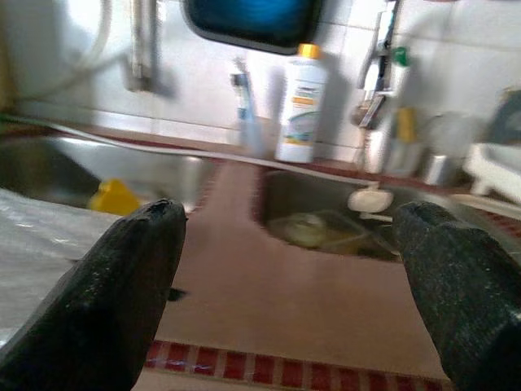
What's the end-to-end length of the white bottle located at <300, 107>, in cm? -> Approx. 22.2 centimetres.
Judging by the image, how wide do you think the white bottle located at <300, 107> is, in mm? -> Approx. 71 millimetres.
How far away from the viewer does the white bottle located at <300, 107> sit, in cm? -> Approx. 61.9 centimetres.
